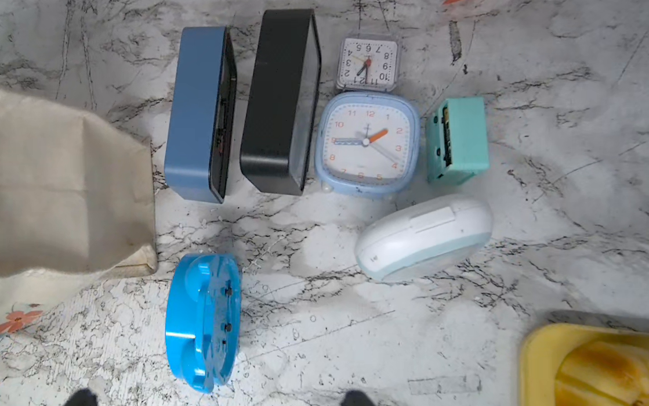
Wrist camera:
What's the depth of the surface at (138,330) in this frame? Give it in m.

0.389 m

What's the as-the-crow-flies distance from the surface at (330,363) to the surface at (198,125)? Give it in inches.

9.6 in

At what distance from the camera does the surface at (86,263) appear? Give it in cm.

28.9 cm

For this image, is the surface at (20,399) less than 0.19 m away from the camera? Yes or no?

no

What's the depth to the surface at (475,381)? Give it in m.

0.394 m

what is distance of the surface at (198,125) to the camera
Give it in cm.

32.6 cm

